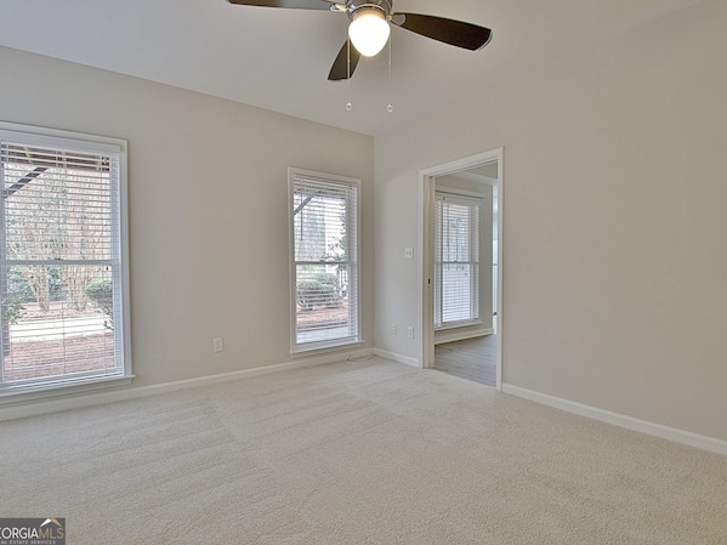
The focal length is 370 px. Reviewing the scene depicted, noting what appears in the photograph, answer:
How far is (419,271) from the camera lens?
13.5ft

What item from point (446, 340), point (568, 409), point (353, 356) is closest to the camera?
point (568, 409)

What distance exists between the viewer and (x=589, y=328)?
2752 millimetres

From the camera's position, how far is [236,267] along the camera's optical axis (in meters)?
3.75

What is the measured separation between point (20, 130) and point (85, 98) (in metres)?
0.51

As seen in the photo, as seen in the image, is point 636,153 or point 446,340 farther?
point 446,340

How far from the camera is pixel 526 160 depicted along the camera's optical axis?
10.2 feet

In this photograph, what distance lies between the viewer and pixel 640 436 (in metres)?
2.44

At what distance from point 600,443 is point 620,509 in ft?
2.35

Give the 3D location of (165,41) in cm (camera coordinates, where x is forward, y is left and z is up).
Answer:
(269, 140, 163)

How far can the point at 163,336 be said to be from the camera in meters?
3.38

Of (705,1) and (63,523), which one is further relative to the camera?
(705,1)

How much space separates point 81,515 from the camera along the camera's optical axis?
69.1 inches

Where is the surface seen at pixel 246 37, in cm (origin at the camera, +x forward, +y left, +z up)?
(261, 80, 163)

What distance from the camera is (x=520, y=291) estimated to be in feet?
10.5

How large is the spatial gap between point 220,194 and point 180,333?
1.35 meters

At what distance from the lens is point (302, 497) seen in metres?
1.86

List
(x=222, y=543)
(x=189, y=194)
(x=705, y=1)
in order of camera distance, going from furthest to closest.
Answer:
(x=189, y=194) > (x=705, y=1) > (x=222, y=543)

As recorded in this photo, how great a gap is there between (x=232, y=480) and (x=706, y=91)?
3548 millimetres

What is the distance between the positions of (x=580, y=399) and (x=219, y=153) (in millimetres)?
3790

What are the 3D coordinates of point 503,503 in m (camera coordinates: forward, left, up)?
(1.78, -0.67, -1.11)

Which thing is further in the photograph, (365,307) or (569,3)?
(365,307)

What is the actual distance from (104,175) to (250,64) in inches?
59.1
